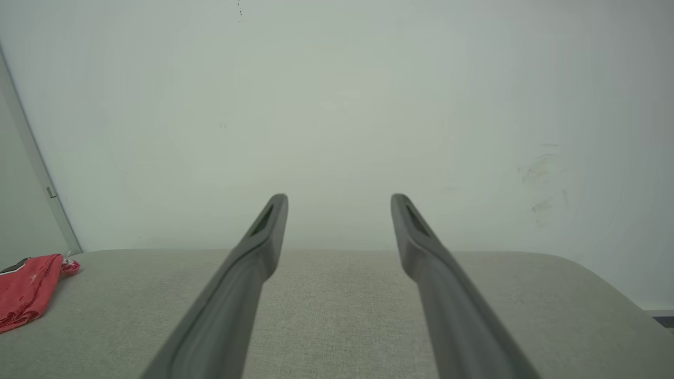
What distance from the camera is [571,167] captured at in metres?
0.56

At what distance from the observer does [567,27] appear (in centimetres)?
48.7

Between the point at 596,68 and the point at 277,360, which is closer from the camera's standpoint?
the point at 277,360

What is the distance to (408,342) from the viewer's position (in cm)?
29.2

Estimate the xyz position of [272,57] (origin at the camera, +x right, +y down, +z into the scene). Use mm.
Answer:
(-145, -294, 579)

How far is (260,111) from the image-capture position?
61.9cm

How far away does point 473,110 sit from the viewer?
0.56m

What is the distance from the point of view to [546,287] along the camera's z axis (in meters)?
0.37

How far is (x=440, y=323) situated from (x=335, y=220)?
0.61m

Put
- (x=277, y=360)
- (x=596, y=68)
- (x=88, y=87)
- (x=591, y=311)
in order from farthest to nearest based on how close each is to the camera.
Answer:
(x=88, y=87), (x=596, y=68), (x=591, y=311), (x=277, y=360)

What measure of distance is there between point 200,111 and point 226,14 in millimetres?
232

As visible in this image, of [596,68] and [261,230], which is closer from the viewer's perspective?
[261,230]

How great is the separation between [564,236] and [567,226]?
0.03 meters

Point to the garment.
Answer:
[26, 290]

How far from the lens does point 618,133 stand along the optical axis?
1.742 ft

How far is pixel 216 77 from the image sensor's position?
1.999 feet

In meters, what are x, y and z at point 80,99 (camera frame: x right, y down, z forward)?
(-0.701, -0.239, 0.671)

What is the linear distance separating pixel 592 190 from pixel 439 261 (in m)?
0.76
